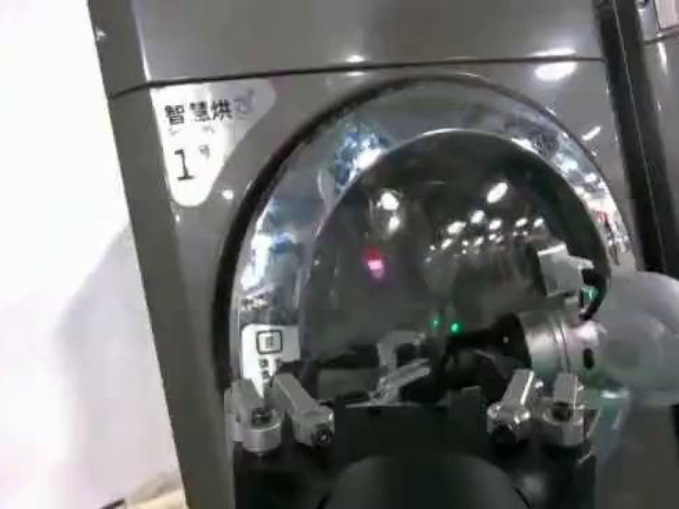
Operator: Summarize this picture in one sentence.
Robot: A robot's gripper is in front of a grey machine with a large round glass door, with part of a robot arm visible at the right.
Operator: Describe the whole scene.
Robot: A grey machine with a round, shiny door fills most of the view, and a white label with Chinese characters and the number 1 is at its upper left. Metal and black gripper parts are at the bottom, and a light-coloured robot arm is at the right. Bright lights reflect in the dark glass, and a pale, brightly lit area is on the left.
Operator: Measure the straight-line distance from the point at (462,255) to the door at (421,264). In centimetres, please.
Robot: It's about 5.7 cm.
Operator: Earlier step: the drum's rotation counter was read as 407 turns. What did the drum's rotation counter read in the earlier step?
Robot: The drum's rotation counter read 407 turns.
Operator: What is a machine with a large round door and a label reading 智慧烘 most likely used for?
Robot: Drying laundry
